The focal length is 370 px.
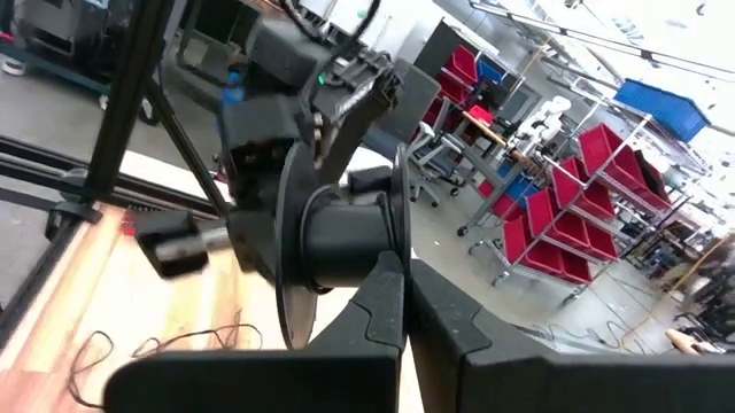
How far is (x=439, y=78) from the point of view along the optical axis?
4.660 metres

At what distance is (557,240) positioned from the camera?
3163 millimetres

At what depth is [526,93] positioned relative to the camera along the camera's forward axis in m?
4.988

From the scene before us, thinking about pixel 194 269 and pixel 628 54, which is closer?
pixel 194 269

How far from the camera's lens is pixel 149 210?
643 millimetres

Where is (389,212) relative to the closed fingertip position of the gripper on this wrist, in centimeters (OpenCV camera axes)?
(-0.3, -1.7, 2.2)

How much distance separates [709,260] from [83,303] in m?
5.947

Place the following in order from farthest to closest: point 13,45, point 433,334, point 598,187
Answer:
1. point 598,187
2. point 13,45
3. point 433,334

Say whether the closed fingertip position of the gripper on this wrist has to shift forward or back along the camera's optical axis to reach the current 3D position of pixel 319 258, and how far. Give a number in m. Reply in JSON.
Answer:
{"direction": "forward", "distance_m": 0.021}

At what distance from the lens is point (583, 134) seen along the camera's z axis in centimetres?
308.4

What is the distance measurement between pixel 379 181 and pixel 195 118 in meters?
2.753

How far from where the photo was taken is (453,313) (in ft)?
0.232

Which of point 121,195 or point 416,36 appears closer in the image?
point 121,195

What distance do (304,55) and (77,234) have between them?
48.6 centimetres

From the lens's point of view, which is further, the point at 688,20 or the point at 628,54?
the point at 628,54

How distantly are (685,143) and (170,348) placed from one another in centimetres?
357.9

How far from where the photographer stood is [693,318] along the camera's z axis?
14.632 ft

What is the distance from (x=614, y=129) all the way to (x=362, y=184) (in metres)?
3.411

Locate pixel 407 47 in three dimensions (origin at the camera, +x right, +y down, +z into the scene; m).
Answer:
(0.497, -2.115, 4.867)

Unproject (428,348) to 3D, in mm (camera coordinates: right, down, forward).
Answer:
(12, 29, 77)

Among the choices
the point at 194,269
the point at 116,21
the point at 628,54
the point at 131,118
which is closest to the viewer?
the point at 194,269

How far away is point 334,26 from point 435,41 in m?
1.272

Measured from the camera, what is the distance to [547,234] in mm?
3093

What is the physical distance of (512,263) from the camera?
3.214 m

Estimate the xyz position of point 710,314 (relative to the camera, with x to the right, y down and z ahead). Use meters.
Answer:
(4.020, 1.257, 4.340)

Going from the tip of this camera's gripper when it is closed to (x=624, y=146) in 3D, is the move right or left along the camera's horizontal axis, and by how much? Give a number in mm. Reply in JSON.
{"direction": "right", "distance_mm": 1930}

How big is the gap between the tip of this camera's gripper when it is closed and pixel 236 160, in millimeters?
168
